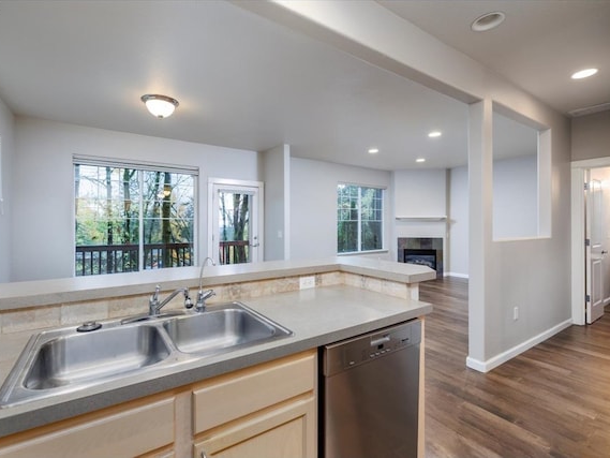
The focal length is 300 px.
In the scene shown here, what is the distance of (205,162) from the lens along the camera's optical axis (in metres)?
4.93

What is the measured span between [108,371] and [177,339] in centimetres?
28

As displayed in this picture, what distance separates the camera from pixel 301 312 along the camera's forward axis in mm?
1409

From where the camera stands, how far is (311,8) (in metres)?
1.52

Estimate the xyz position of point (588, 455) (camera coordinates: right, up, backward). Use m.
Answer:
(1.58, -1.27, -1.78)

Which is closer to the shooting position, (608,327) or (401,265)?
(401,265)

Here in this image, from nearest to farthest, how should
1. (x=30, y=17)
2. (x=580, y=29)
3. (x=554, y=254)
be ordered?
(x=30, y=17), (x=580, y=29), (x=554, y=254)

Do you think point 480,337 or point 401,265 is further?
point 480,337

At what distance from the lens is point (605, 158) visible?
3678 mm

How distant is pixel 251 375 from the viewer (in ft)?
3.29

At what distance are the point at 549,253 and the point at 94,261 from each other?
18.8 ft

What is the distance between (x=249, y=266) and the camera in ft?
6.10

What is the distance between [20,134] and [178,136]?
182 cm

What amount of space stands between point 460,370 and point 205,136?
4.27 m

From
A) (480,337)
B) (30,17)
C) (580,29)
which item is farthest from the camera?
(480,337)

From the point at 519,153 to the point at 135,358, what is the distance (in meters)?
6.96

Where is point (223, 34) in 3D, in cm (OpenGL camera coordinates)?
(-55, 131, -204)

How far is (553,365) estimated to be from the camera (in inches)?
112

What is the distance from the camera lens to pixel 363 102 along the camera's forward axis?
324cm

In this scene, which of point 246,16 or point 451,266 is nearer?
point 246,16

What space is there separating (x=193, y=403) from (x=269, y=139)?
14.1 feet

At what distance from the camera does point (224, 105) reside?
3.28 meters

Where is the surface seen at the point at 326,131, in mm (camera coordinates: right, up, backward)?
(290, 1359, -4263)
